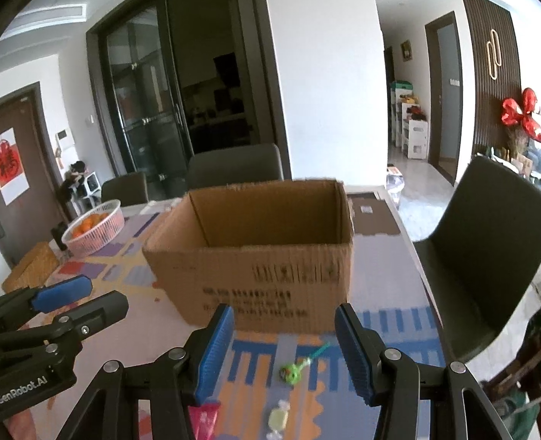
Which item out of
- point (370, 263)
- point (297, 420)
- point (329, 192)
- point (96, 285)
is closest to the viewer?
point (297, 420)

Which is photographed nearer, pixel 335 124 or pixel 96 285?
pixel 96 285

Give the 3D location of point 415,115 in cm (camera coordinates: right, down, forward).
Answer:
(206.4, -159.1, 272.0)

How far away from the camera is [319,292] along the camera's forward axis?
0.732ft

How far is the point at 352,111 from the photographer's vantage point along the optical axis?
1172mm

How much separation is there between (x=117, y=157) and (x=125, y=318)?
1.93 meters

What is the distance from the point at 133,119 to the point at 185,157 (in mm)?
619

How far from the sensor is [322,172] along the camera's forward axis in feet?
4.61

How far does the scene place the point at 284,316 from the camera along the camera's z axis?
0.847 feet

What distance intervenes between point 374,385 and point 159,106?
1.93 metres

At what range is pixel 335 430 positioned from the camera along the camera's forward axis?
16.2 centimetres

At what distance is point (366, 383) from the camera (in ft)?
0.19

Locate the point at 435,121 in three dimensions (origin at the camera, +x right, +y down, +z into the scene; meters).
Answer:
(2.246, -1.450, 2.485)

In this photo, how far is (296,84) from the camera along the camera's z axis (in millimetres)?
1158

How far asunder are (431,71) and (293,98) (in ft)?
8.56

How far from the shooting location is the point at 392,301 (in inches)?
11.51

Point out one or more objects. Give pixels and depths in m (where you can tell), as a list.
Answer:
- green lollipop (296, 369): 0.219 m
- red packet (204, 425): 0.173 m
- woven mat (30, 267)
- pale wrapped candy (276, 419): 0.178 m

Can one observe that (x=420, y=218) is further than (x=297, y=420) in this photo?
Yes
